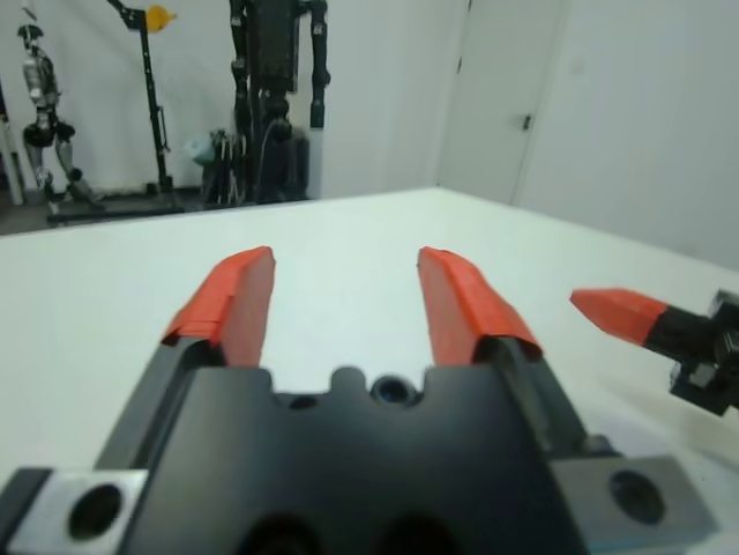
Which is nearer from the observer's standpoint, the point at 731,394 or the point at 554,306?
the point at 731,394

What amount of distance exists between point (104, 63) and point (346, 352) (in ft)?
10.643

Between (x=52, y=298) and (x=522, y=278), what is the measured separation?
0.584 m

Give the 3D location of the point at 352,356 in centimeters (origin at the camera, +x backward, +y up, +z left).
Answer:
(-30.6, -5.8, -0.5)

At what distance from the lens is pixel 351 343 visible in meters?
0.325

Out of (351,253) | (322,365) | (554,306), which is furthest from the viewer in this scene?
(351,253)

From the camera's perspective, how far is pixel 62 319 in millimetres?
341

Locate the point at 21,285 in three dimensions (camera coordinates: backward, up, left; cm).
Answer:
(-40.4, 0.7, 38.6)

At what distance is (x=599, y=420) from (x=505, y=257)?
1.209 ft

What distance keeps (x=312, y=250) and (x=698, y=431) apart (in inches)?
18.68

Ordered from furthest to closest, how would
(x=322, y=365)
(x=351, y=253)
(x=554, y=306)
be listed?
1. (x=351, y=253)
2. (x=554, y=306)
3. (x=322, y=365)

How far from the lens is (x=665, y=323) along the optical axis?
0.655 feet

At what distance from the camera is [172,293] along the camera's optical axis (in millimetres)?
402

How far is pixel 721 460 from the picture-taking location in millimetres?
219

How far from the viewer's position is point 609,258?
0.596m

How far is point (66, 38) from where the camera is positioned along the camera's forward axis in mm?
2320

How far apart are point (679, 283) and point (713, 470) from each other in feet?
1.325

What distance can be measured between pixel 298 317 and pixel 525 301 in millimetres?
277

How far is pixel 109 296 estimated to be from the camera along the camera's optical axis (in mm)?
390

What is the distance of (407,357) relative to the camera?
0.311 meters

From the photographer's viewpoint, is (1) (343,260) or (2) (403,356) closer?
(2) (403,356)

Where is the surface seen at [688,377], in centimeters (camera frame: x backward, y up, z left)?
(-20.1, -5.1, -20.2)
